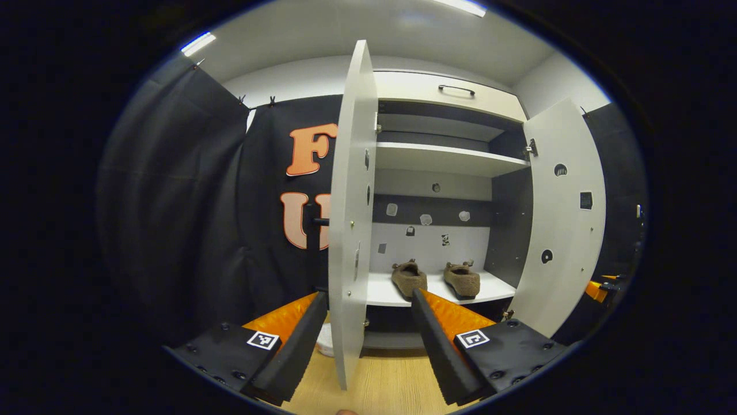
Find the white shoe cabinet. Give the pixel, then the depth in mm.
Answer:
[449, 159], 503 mm

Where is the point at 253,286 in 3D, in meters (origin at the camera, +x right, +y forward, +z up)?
(-0.626, 0.786, -0.469)

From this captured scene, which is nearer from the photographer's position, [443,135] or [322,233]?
[443,135]

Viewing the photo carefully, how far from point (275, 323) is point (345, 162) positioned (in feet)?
0.55

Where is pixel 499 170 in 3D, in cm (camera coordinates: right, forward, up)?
(46.3, 51.3, 15.8)

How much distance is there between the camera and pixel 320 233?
84.6cm

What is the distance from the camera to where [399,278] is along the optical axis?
0.49 metres

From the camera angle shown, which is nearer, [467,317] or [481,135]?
[467,317]

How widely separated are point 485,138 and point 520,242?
0.48 meters

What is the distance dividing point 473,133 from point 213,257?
1289mm

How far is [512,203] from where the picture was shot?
500 mm

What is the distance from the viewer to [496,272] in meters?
0.56

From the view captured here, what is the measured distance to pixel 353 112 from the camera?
0.18 metres

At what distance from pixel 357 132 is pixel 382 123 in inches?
20.13

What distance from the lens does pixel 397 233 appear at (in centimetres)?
73.6

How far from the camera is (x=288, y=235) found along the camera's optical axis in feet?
2.86

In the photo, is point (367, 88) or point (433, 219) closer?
point (367, 88)

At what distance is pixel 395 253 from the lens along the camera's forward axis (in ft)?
2.42
